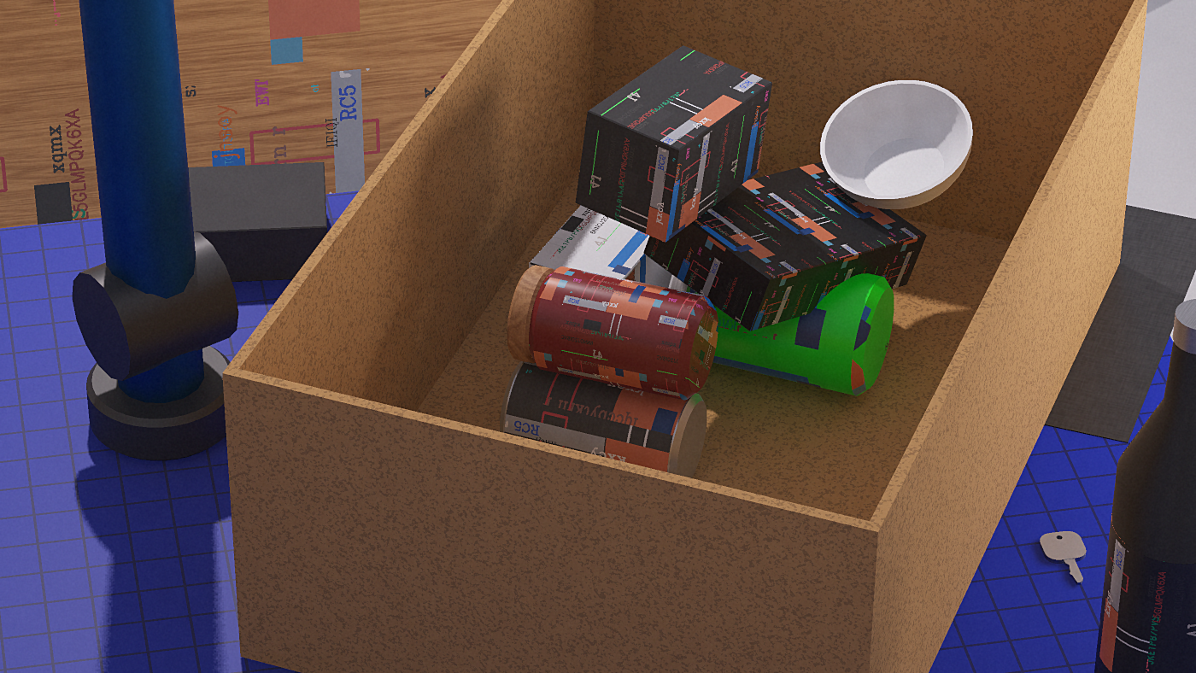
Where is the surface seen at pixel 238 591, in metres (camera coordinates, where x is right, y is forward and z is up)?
(-0.218, 2.391, -0.155)

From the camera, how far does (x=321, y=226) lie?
2.715m

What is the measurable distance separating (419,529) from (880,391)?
44.9 centimetres

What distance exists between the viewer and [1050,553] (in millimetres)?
2504

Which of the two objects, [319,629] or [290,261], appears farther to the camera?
[290,261]

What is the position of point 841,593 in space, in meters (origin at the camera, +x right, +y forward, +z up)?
(0.137, 2.216, -0.145)

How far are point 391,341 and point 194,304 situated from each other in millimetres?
129

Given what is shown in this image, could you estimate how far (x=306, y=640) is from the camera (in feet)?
7.855

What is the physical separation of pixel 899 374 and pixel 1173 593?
16.15 inches

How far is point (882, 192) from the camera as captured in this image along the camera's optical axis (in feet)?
8.768

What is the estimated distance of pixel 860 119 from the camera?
2694 mm

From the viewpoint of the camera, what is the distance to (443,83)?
8.329ft

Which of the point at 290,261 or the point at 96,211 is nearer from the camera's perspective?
the point at 290,261

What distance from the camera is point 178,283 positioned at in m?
2.523

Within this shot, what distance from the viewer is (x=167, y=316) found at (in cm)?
252.2

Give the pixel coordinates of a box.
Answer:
[672,143]

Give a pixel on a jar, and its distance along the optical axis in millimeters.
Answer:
(613,330), 2487 millimeters

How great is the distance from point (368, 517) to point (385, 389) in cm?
24.3

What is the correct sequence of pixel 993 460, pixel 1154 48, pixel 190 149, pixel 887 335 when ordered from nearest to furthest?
pixel 993 460 → pixel 887 335 → pixel 190 149 → pixel 1154 48
